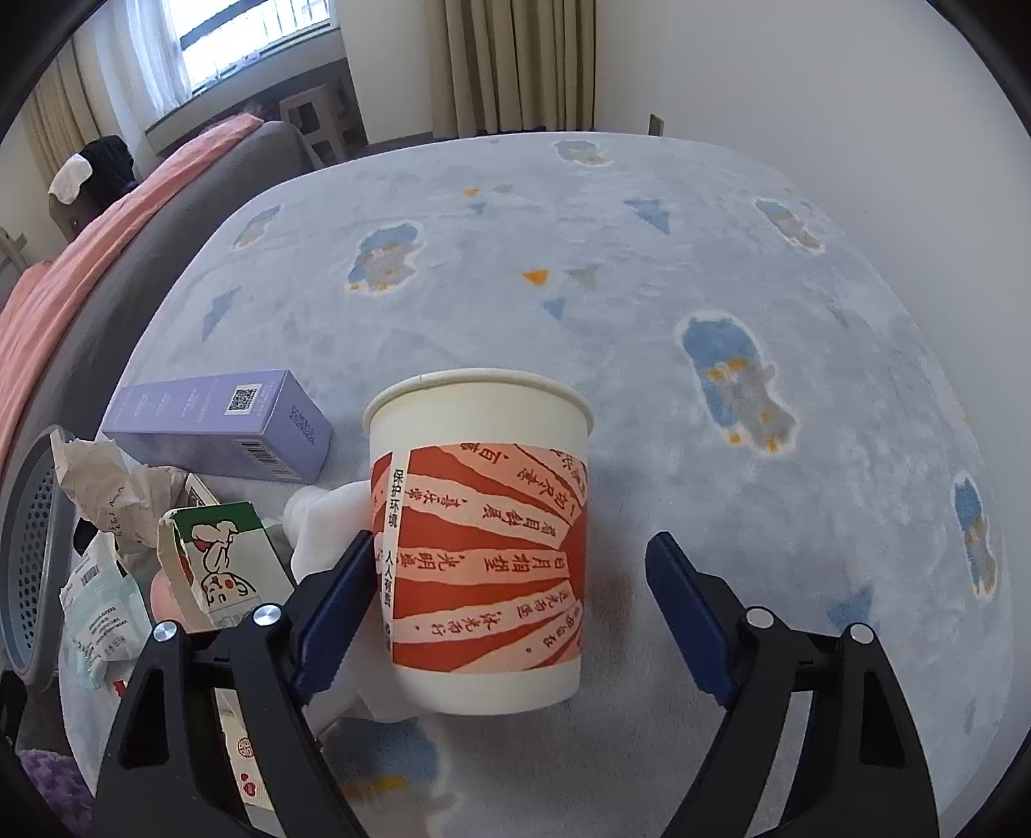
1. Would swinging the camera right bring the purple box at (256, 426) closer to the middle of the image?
no
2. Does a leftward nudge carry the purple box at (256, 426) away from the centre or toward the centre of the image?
away from the centre
